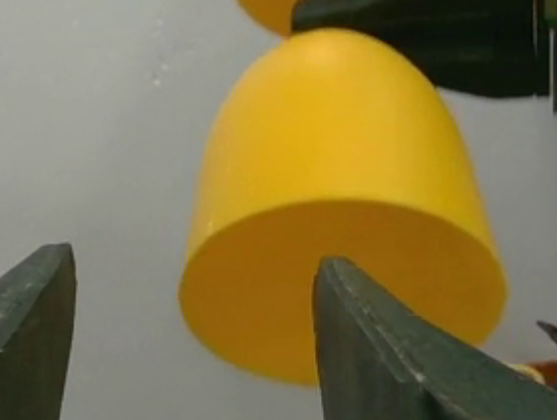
closer one? the spot at (68, 301) / the spot at (58, 171)
Answer: the spot at (68, 301)
closer one? the spot at (304, 53) / the spot at (228, 215)
Answer: the spot at (228, 215)
closer one? the spot at (278, 57) / the spot at (434, 75)
Answer: the spot at (278, 57)
Looking at this photo, what's the depth of the spot at (232, 101)?
Answer: 9.3 inches
Based on this photo, what's the distance between the spot at (228, 215) and the spot at (232, 101)?
Answer: 2.2 inches
